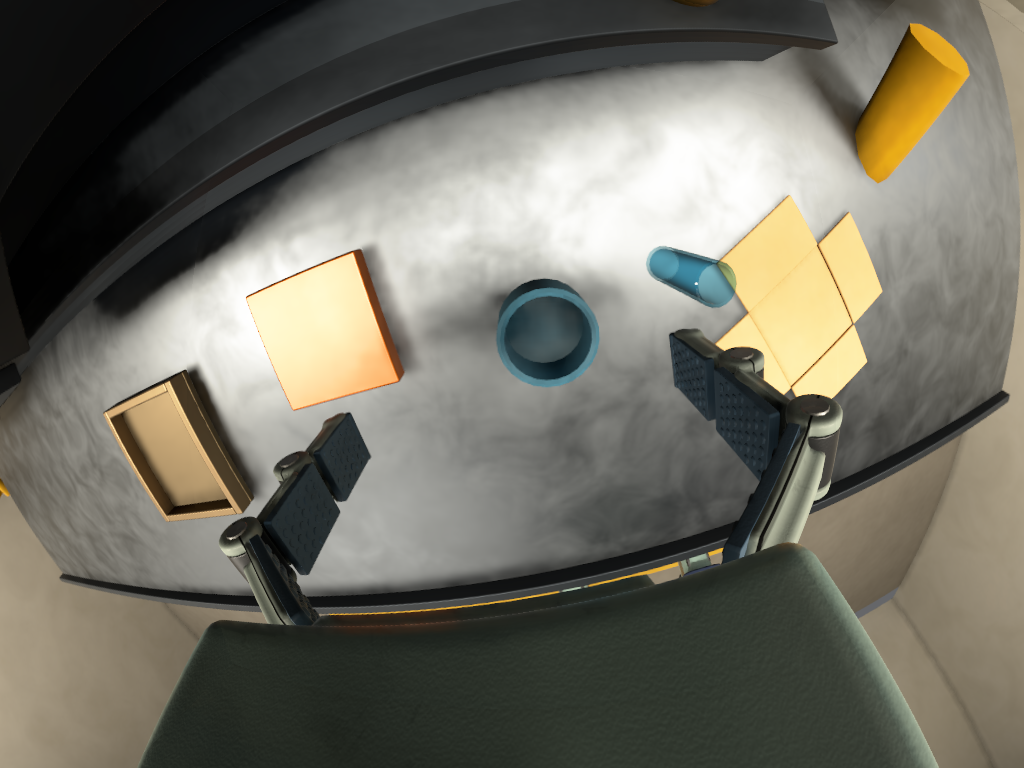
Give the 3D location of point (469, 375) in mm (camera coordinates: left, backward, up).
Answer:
(32, -310, 6)

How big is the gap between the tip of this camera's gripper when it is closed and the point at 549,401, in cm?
15.1

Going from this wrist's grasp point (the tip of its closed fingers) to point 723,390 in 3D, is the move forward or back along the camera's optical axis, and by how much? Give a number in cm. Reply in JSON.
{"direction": "back", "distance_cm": 5.3}

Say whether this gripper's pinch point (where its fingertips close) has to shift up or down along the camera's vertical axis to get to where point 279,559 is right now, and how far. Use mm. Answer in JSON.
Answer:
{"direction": "down", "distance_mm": 49}

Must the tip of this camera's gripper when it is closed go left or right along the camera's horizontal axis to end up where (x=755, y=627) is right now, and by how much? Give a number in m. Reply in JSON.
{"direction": "right", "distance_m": 0.026}

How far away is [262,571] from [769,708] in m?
0.11

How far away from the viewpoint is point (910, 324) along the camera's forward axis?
0.941 feet

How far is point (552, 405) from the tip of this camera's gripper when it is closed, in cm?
15.3

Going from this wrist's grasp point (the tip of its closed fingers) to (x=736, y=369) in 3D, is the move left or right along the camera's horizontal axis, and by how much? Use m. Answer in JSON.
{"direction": "right", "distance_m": 0.072}

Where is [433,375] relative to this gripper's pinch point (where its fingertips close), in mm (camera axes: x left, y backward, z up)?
(59, -139, 13)

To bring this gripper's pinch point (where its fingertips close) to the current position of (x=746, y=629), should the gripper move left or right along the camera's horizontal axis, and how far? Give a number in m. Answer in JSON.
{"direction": "right", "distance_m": 0.025}

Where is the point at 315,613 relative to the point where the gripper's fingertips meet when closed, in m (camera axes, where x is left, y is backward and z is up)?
(0.053, 0.078, -0.056)

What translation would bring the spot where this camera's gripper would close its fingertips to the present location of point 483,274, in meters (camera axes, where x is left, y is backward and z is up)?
(0.019, -0.109, 0.082)

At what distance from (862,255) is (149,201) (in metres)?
0.54

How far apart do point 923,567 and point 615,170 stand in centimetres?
331.1

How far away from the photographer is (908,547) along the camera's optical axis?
64.35 inches

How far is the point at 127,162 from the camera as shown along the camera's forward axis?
0.15m

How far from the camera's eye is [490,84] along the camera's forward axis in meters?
0.21

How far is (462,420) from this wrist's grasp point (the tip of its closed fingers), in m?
0.16

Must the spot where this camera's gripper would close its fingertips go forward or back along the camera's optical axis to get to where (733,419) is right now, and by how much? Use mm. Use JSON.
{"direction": "back", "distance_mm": 57}
